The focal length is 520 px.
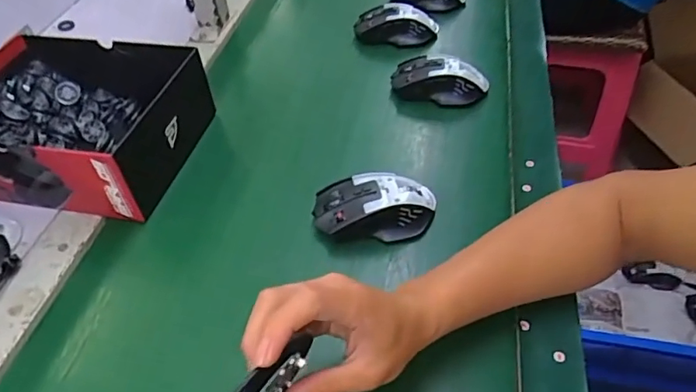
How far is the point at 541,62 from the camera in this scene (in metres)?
0.674

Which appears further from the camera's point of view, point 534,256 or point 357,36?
point 357,36

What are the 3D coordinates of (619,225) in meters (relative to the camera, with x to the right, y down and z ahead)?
(0.214, 0.024, 0.414)

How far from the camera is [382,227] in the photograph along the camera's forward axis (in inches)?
19.15

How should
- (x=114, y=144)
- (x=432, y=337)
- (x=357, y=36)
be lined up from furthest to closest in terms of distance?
(x=357, y=36) > (x=114, y=144) > (x=432, y=337)

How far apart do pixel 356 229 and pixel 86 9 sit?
726 mm

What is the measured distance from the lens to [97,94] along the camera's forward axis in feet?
2.098

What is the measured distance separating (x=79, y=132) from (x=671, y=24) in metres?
1.585

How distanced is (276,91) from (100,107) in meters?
0.229

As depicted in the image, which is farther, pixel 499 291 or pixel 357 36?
pixel 357 36

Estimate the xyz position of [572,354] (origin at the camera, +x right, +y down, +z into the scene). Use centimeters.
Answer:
(17.7, 12.5, 41.5)

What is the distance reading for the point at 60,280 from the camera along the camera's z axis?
48.0cm

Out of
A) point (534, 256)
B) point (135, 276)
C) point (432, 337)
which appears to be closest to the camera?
point (432, 337)

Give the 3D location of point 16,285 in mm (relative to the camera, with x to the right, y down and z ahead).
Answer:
(-303, 82, 479)

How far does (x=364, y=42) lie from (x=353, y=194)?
338 millimetres

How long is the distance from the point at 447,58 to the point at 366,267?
0.292 metres

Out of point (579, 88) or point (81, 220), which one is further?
point (579, 88)

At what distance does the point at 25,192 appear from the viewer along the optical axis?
22.07 inches

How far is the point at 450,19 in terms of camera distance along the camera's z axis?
78.9cm

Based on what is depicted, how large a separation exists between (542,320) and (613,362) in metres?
0.643

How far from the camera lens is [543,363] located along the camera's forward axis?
41.2 cm

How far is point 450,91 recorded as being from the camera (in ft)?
2.046

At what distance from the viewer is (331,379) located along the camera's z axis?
32.8 cm
